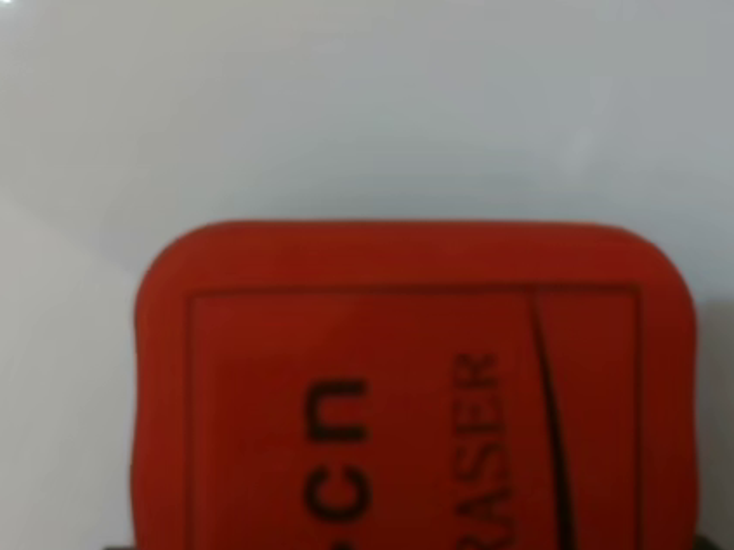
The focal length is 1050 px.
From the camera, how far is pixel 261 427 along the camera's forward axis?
0.110 m

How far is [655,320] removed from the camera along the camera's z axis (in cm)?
11.2

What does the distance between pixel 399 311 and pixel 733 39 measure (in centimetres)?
6.2

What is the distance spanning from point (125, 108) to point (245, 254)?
46mm

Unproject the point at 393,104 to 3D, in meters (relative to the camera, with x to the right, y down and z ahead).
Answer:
(0.004, -0.023, 0.143)

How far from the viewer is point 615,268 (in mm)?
112

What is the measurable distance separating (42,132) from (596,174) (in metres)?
0.076

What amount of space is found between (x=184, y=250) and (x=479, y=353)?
0.108 ft

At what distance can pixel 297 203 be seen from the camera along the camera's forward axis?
14.4 cm

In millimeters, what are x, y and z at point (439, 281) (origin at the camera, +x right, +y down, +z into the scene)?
(8, 1, 111)

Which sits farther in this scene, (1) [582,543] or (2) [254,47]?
(2) [254,47]

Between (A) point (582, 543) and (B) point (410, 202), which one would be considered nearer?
(A) point (582, 543)

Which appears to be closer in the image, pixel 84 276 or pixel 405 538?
pixel 405 538

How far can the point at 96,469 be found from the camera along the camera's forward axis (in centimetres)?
14.6

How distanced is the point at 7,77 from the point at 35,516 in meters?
0.061

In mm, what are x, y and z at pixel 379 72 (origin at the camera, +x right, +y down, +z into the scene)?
(2, -27, 144)

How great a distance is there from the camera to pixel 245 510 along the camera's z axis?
0.109 m

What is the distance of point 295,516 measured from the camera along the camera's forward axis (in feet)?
0.359

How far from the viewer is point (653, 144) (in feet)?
0.458

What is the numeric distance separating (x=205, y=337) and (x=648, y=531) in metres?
0.051

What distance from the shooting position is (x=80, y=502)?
0.146 m
